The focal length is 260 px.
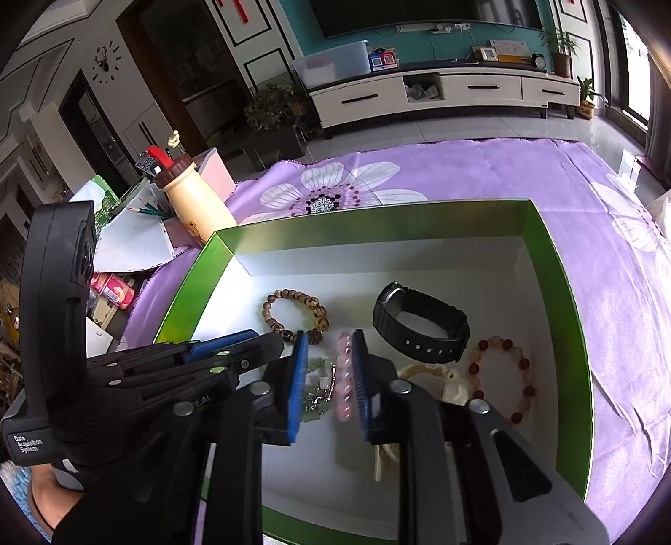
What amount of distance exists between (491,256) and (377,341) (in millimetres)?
114

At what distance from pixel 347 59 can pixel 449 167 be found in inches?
56.84

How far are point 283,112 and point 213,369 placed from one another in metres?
1.907

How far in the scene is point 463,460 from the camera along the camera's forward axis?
0.180 feet

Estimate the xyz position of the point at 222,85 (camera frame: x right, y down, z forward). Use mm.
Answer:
(-1489, -2495, 2548)

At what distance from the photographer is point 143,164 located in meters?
0.389

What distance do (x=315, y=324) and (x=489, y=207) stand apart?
16.2 centimetres

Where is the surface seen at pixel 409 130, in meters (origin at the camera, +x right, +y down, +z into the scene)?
(0.465, -0.878, 1.395)

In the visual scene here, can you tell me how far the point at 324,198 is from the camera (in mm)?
340

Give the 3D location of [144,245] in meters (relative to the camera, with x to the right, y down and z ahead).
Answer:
(-0.301, -0.043, 0.329)

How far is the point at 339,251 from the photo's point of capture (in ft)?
0.723

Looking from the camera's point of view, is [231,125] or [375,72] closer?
[375,72]

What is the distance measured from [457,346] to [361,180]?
274 millimetres

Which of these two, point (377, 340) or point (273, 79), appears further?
point (273, 79)

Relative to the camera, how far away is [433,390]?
0.148m

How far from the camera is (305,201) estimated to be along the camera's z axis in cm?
34.9

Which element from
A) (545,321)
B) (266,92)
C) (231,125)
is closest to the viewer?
(545,321)

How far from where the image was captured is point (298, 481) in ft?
0.443

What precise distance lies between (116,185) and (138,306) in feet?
12.062

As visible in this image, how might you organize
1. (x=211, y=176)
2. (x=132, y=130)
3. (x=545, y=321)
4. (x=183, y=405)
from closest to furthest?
1. (x=183, y=405)
2. (x=545, y=321)
3. (x=211, y=176)
4. (x=132, y=130)

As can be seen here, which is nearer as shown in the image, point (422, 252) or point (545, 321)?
point (545, 321)

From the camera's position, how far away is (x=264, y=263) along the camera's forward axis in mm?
256

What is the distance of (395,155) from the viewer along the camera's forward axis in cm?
36.7
